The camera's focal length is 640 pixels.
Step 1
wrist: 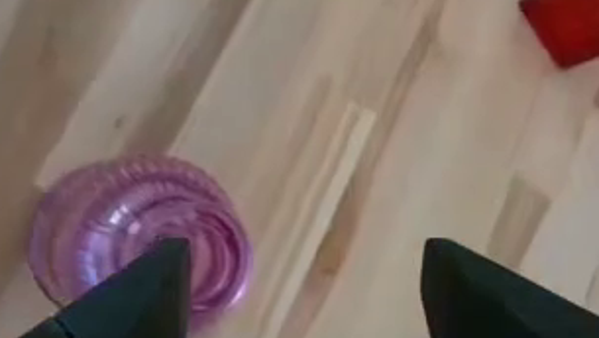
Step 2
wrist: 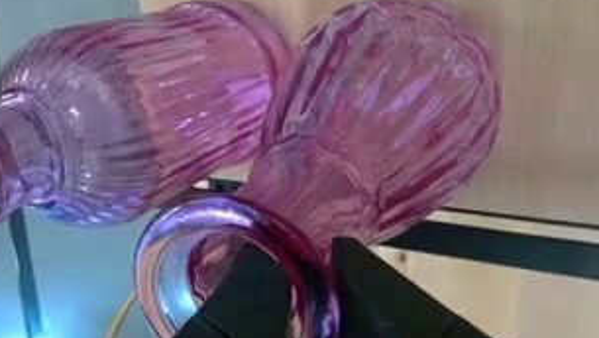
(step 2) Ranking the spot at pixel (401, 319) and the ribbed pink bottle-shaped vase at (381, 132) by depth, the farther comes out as the ribbed pink bottle-shaped vase at (381, 132).
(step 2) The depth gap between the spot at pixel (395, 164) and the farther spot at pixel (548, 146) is 67 mm.
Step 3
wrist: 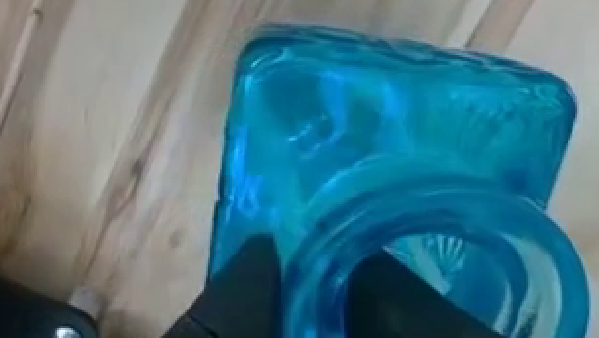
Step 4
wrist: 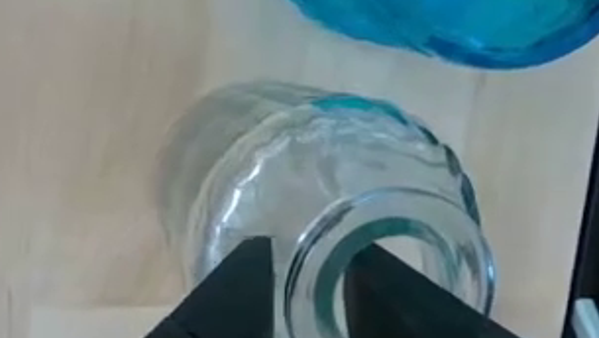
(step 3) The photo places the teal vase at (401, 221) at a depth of 101 mm.
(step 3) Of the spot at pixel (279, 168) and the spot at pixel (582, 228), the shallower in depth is the spot at pixel (279, 168).
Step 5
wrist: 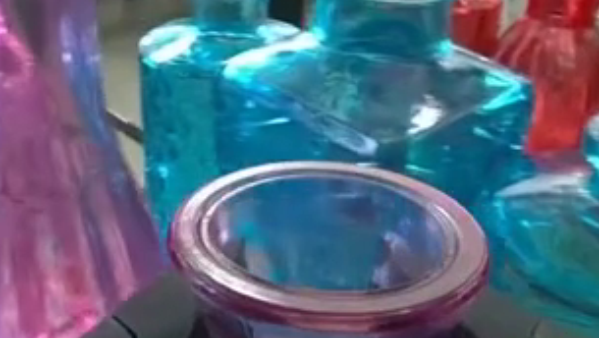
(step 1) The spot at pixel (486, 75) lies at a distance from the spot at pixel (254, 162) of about 154 mm.
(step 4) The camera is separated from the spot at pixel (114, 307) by 189 mm.
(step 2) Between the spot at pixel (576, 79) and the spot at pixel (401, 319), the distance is 152 mm.
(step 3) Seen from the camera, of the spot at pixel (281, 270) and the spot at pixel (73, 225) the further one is the spot at pixel (73, 225).
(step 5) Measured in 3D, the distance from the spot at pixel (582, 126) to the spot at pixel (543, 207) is 110 mm.
